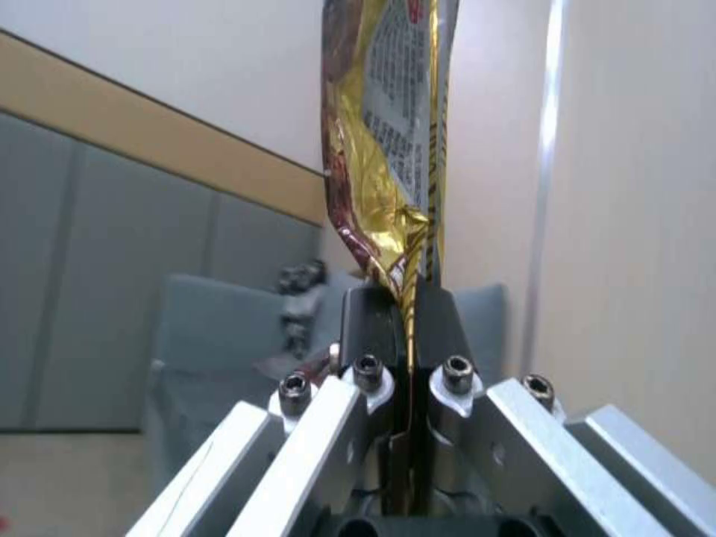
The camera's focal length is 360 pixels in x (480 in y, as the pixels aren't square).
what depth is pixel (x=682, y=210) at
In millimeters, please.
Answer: 807 mm
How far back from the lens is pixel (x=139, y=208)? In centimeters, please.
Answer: 157.4 cm
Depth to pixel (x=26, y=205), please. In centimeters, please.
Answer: 138.8 cm
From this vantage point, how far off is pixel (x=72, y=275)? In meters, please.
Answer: 1.466 m
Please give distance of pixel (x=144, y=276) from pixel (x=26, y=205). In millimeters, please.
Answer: 441 mm
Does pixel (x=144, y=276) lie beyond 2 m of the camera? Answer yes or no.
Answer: No
